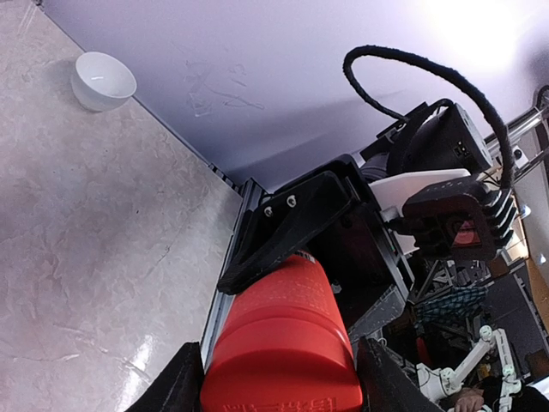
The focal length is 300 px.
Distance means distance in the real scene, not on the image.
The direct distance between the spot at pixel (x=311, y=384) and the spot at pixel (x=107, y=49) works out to 0.740 meters.
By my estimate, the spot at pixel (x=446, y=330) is 2.666 meters from the camera.
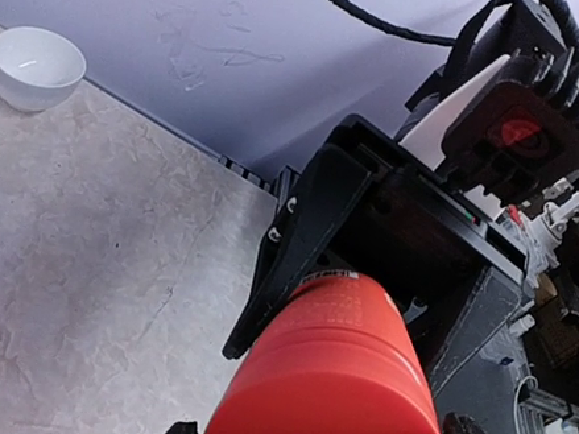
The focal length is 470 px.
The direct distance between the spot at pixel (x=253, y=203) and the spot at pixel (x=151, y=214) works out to 0.168 meters.
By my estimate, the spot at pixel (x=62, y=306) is 0.373 meters from the camera.
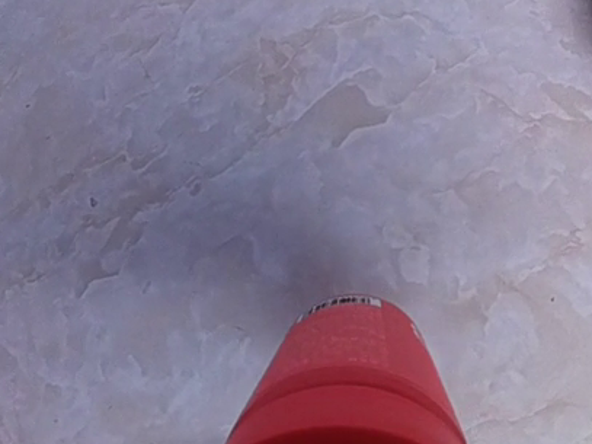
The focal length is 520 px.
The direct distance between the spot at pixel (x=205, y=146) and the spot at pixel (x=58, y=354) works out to 0.132 meters.
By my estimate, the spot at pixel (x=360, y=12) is 0.252 meters from the camera.
